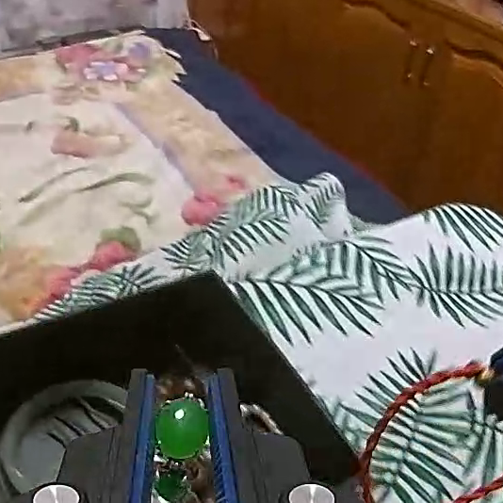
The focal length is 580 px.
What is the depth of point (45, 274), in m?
0.75
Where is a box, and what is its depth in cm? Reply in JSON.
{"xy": [191, 315], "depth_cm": 28.6}
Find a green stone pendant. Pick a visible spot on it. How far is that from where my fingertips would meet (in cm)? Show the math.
Where the fingertips would meet: pixel (182, 395), depth ≈ 13.1 cm
Green stone pendant: pixel (181, 425), depth ≈ 11.9 cm
Forward = object depth − fingertip depth = 11.9 − 13.1 = -1.2 cm
Right of the fingertips ≈ 0.0 cm
Down from the fingertips ≈ 0.4 cm
Straight-line distance = √(forward² + right² + down²) = √((-1.2)² + 0.0² + 0.4²) = 1.3 cm
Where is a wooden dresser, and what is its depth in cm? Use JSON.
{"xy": [406, 72], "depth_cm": 137.3}
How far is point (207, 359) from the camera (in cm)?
29.4
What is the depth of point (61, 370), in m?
0.27
